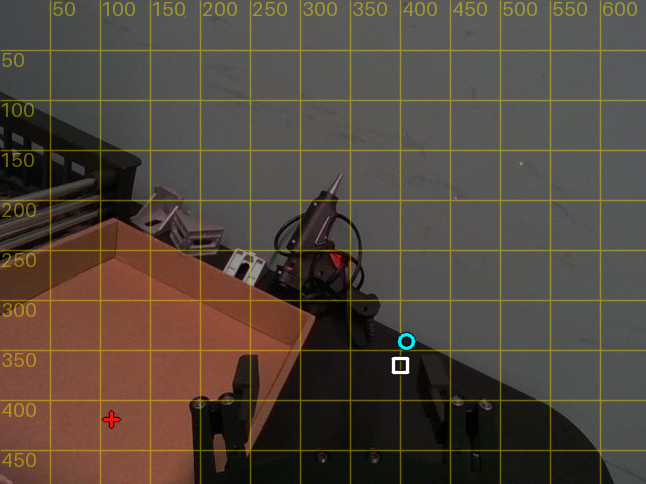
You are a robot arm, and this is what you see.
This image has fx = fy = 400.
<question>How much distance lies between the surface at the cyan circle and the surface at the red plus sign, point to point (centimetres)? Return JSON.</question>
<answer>{"answer_cm": 28.0}</answer>
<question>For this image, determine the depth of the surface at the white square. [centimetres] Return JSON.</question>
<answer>{"answer_cm": 38.0}</answer>
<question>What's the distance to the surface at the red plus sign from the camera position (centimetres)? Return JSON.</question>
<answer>{"answer_cm": 23.8}</answer>
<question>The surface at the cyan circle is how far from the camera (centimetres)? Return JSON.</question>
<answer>{"answer_cm": 41.8}</answer>
